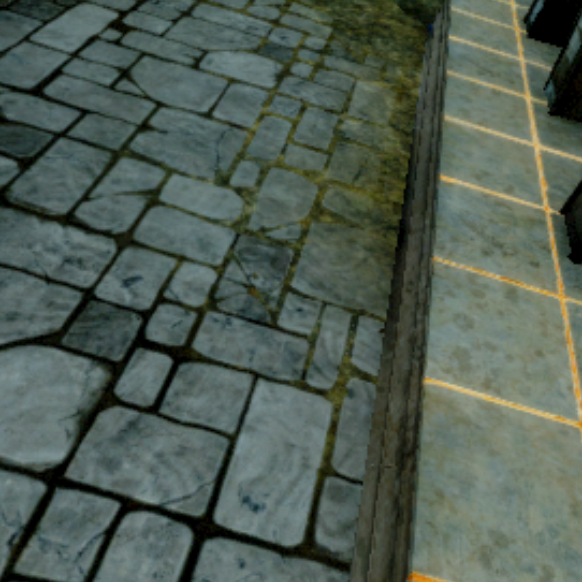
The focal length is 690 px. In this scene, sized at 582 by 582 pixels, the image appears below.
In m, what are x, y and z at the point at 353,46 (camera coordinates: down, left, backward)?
(-2.90, -0.75, -7.84)

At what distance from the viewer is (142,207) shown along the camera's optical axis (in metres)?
4.87

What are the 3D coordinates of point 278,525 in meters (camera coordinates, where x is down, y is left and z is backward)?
(1.09, 0.05, -3.38)

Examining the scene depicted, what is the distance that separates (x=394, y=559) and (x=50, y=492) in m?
1.57

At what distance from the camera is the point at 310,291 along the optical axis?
15.2 ft

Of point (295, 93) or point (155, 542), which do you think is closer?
point (155, 542)

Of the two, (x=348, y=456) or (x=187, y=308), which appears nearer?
(x=348, y=456)

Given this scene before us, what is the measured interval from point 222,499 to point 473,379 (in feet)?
5.02

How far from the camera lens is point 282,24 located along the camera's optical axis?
25.6 ft

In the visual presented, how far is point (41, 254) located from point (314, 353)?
5.83ft

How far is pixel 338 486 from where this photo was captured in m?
3.58

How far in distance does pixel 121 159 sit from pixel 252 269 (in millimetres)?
1440

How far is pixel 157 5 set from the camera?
7443mm

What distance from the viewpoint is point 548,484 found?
11.4 ft

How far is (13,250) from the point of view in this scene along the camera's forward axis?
432 cm

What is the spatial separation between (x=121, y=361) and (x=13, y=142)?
86.4 inches

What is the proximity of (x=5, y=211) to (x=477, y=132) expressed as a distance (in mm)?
4082

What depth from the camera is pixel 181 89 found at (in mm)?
6196

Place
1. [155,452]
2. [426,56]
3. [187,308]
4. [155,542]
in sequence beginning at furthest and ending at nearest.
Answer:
[426,56] → [187,308] → [155,452] → [155,542]

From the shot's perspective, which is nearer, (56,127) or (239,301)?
(239,301)

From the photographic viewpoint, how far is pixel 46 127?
5.31 m

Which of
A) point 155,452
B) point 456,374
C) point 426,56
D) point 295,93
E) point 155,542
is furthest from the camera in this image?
point 426,56

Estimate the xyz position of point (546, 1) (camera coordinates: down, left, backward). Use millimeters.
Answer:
(-3723, -3279, -8273)
